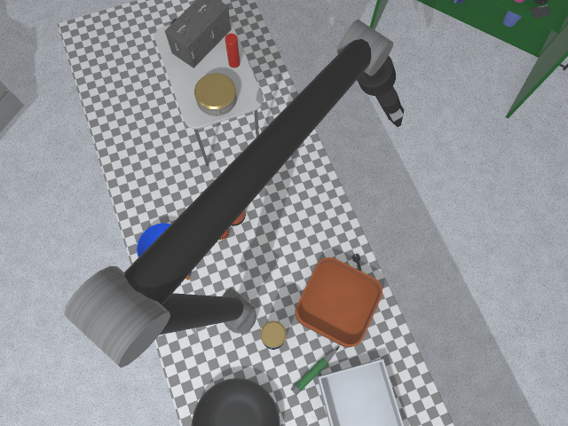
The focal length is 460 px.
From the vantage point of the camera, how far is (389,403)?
1019 mm

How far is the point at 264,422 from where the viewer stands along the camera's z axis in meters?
0.997

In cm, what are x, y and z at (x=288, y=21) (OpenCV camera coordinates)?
(2.4, -92.5, 223.6)

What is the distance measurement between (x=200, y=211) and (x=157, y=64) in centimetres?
97.1

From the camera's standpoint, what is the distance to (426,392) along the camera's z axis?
1.030 metres

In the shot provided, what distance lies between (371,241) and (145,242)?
1059 mm

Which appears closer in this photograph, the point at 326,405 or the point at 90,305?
the point at 90,305

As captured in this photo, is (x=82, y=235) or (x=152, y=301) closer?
(x=152, y=301)

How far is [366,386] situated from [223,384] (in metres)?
0.316

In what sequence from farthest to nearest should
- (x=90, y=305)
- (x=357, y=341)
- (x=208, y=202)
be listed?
(x=357, y=341), (x=208, y=202), (x=90, y=305)

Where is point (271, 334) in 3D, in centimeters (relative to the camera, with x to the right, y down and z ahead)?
(-2.6, 24.4, 93.2)

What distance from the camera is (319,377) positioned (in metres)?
1.000

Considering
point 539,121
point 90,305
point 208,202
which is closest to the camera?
point 90,305

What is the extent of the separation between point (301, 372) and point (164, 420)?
0.890 meters

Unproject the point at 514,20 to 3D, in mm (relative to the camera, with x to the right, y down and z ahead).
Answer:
(1095, -913, 2197)

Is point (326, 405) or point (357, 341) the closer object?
point (326, 405)

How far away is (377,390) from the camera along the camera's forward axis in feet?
3.366

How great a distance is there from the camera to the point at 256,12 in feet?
4.398

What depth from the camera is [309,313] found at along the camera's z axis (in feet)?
3.527

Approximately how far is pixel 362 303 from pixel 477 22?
1.794 metres

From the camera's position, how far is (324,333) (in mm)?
1029

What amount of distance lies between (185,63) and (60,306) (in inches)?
48.80

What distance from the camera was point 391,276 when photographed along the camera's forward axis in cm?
186.0
